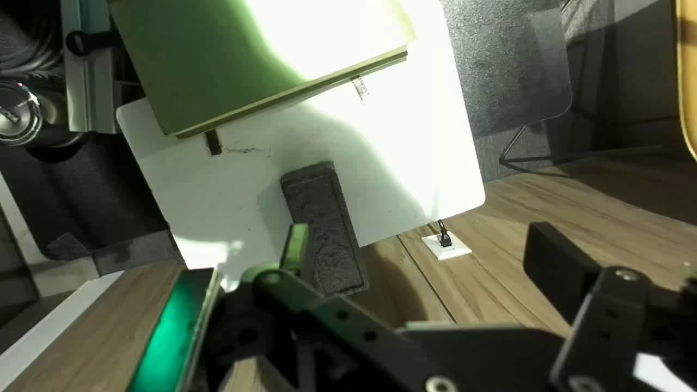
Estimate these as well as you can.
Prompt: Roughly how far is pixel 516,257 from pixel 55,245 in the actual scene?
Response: Around 33.4in.

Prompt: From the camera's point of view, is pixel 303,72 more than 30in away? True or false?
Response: False.

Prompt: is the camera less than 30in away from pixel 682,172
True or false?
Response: False.

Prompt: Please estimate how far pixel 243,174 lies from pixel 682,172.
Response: Around 53.3in.

